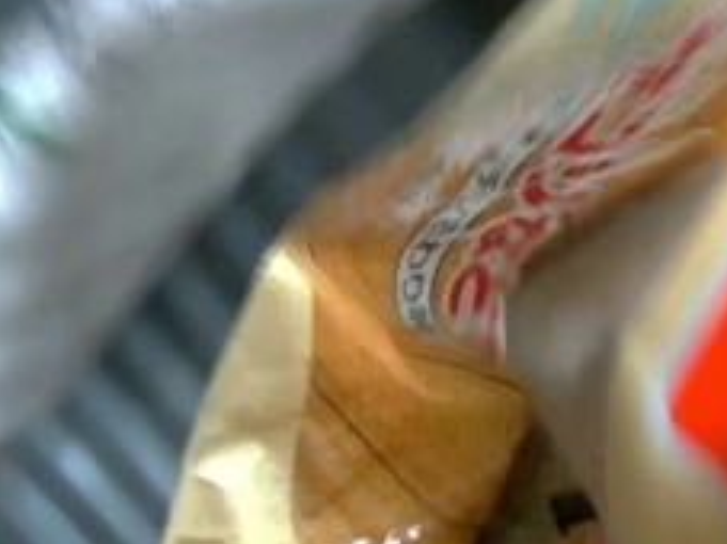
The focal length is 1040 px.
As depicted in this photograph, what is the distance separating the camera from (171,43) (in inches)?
6.11

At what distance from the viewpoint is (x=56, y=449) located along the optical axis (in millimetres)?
228

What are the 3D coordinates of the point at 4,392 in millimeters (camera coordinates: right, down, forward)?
(-55, 19, 182)

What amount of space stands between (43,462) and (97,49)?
0.341 ft

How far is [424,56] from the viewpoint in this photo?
20.1cm

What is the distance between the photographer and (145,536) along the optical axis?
0.228m

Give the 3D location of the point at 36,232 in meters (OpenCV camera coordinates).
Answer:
(-0.045, -0.005, 0.164)

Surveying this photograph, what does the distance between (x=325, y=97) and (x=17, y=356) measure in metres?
0.071

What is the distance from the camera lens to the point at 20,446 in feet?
0.752

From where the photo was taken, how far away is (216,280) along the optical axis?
21.7 centimetres

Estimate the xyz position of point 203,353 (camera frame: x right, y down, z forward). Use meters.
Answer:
(-0.030, 0.016, 0.219)

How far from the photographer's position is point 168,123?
0.162 meters

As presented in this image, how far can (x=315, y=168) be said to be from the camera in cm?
20.9

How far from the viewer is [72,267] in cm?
17.4

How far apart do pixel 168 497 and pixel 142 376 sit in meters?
0.026
